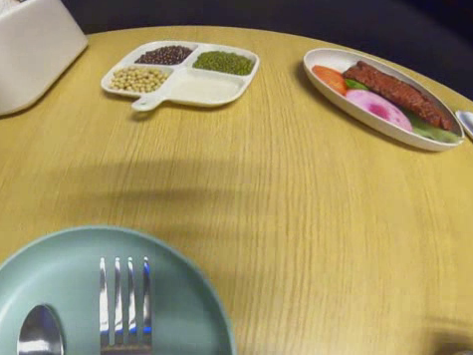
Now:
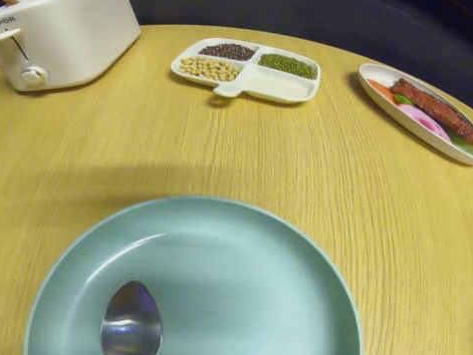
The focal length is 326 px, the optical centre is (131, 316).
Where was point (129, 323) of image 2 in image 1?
[37, 340]
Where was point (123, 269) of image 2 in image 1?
[35, 293]
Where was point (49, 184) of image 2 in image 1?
out of view
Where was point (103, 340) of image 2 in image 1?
[19, 354]
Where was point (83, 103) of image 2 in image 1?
[24, 127]
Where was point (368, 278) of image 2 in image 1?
[275, 290]
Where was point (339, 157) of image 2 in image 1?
[261, 159]
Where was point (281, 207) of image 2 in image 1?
[184, 223]
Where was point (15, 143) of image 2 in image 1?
out of view
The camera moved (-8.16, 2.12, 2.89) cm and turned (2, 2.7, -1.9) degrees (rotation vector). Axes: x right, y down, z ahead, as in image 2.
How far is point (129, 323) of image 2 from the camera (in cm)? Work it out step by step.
Same point in image 1: (37, 340)
Lens distortion: small
Without the rotation = (37, 340) rotated by (-2, -2.7, 1.9) degrees = (19, 348)
Disparity in x = 19 − 129 = -110 px
Pixels from centre = 19 − 131 = -112 px
Depth = (focal length × move right − pixels from centre × move ahead) / disparity = (326 × (-8.16) − (-112) × 2.89) / (-110) = (-2660.16 − (-323.68)) / (-110) = -2336.48 / (-110) = 21.2 cm
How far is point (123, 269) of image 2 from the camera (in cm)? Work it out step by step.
Same point in image 1: (35, 293)
Lens distortion: too large to triangulate
Depth by eye ≈ 21.7 cm
